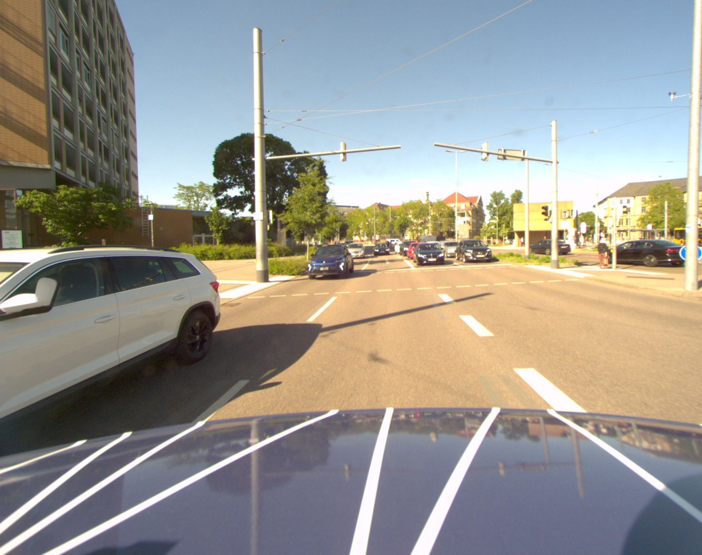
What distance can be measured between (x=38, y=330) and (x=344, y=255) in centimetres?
1281

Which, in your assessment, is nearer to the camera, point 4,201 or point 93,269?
point 93,269

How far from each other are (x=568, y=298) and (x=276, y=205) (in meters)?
55.7

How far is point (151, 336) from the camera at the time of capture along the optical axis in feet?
13.4

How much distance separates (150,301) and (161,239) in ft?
116

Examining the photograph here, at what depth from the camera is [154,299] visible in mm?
4231

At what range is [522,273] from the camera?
13.9 metres

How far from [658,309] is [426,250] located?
16.3 m

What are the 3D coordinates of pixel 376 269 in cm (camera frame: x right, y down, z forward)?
(176, -51, 1952)

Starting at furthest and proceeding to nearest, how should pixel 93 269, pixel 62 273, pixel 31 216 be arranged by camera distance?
pixel 31 216 → pixel 93 269 → pixel 62 273

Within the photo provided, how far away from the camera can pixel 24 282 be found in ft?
10.1

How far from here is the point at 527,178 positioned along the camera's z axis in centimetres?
1964

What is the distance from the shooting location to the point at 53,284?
3195 millimetres

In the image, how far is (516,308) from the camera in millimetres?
7367

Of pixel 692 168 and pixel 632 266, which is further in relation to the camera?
pixel 632 266

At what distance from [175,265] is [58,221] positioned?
28507 mm

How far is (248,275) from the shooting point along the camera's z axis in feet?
57.7

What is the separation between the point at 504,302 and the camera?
8331 mm

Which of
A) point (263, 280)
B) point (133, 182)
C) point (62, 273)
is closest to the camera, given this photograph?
point (62, 273)

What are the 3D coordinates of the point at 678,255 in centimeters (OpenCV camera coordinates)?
(1203, -78, 1003)

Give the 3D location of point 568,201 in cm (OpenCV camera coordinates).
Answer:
(3528, -1216, 4567)

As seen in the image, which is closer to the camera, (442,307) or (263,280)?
(442,307)

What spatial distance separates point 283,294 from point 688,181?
488 inches
